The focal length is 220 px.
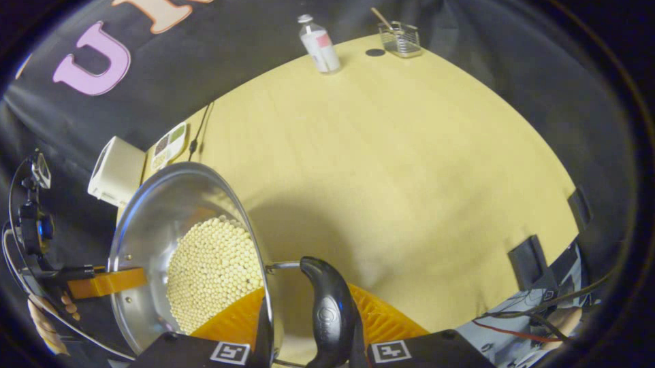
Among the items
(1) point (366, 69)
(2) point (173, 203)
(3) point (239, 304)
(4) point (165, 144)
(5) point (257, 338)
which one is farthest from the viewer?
(4) point (165, 144)

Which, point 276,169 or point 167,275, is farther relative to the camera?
point 276,169

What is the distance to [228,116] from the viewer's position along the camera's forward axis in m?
0.520

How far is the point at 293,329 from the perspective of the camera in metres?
0.235

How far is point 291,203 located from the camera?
34.2cm

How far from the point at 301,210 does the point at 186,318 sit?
0.245m

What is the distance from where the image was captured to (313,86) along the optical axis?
0.478 m

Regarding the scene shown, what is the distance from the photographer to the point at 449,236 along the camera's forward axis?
0.252 metres

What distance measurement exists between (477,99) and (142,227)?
0.624 m

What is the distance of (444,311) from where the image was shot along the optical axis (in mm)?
203

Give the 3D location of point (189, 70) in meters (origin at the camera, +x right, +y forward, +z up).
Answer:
(-0.377, 0.449, 0.382)

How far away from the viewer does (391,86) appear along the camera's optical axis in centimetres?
41.4

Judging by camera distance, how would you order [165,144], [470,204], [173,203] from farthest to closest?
1. [165,144]
2. [470,204]
3. [173,203]

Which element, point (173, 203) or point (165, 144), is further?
point (165, 144)

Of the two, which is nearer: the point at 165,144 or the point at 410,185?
the point at 410,185

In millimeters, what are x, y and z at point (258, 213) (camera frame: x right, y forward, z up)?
(-116, 352, -55)

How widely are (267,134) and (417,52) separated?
1.506 feet

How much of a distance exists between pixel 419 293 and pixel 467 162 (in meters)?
0.231

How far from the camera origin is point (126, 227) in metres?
0.180

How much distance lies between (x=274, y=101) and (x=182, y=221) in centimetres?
39.5

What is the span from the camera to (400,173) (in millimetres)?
317

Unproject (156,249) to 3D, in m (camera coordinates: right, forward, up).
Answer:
(-0.219, 0.206, -0.094)
